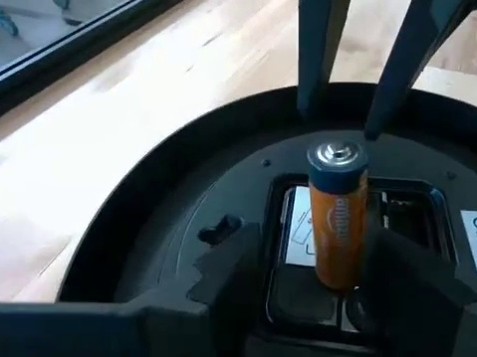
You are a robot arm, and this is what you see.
From where this photo was taken, how far away is the battery seen at 338,158 (centimeters)? No need to be exact. Say it as you would aloud.
Seven centimetres.
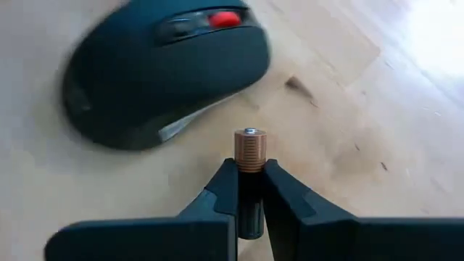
From where this photo was taken, how far away is the copper-topped battery seen at 250,137 (centimeters)? No need to be exact. Say it as you would aloud.
Ten centimetres.
